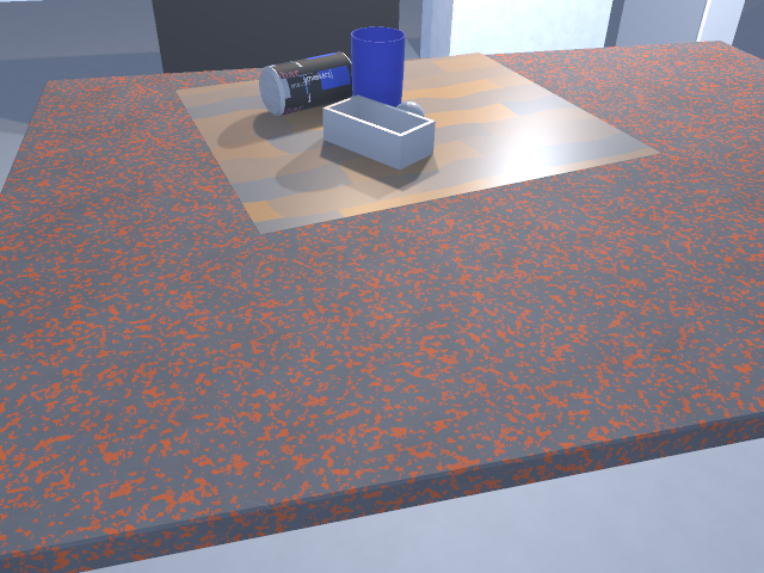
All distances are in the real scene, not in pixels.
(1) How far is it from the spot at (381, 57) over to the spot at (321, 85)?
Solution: 0.104 meters
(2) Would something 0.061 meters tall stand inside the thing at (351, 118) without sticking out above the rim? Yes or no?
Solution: no
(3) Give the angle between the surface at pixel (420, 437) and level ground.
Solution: 0°
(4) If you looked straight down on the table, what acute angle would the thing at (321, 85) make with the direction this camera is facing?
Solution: 52°
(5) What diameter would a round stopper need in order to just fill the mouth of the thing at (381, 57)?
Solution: 0.068 meters
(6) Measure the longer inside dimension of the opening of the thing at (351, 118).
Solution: 0.118 meters
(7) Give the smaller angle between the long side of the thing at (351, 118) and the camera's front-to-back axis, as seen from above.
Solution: 49°
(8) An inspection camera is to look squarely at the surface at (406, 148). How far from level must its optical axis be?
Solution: 0°
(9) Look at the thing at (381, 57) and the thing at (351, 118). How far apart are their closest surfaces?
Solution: 0.009 meters
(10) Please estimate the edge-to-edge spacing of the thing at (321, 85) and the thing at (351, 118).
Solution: 0.063 meters
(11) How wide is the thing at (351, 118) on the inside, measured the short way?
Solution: 0.054 meters
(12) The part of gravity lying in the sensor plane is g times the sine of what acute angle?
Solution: 55°
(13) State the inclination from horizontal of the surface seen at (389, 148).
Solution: 90°
